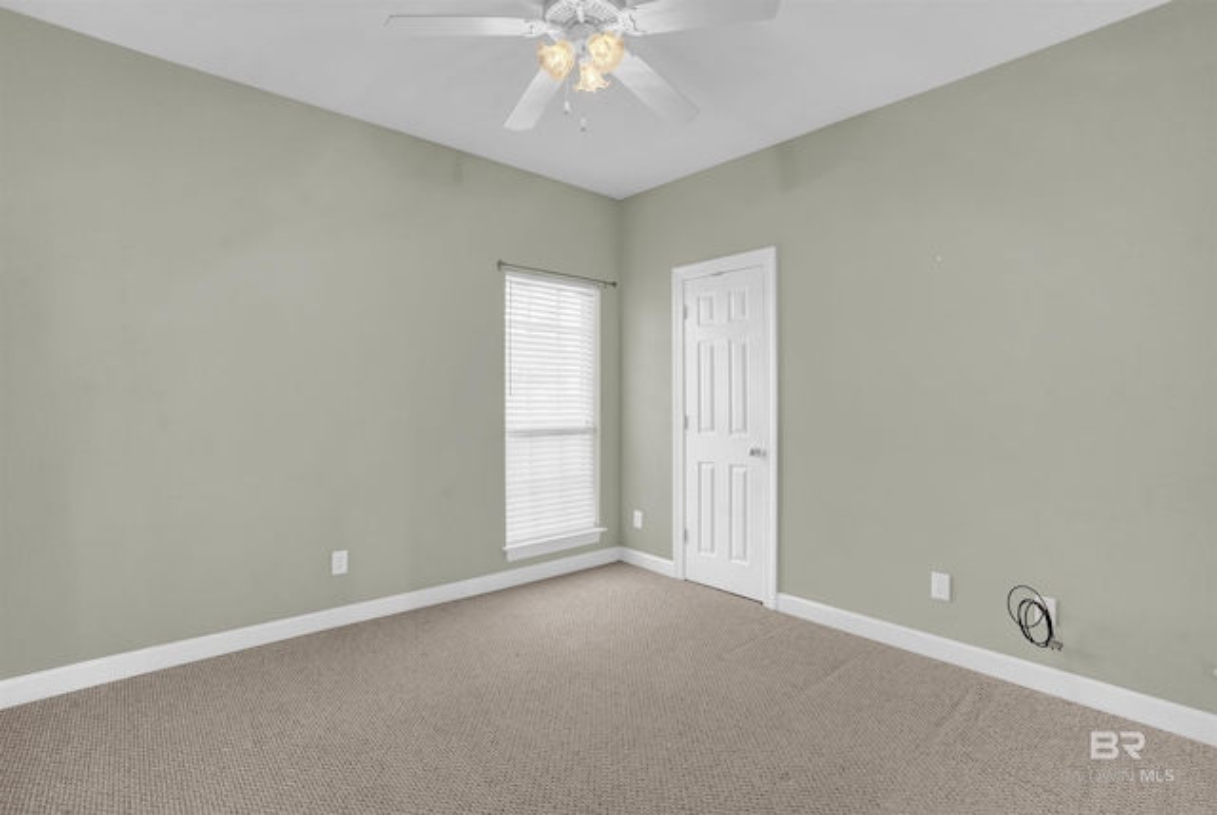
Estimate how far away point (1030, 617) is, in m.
2.711
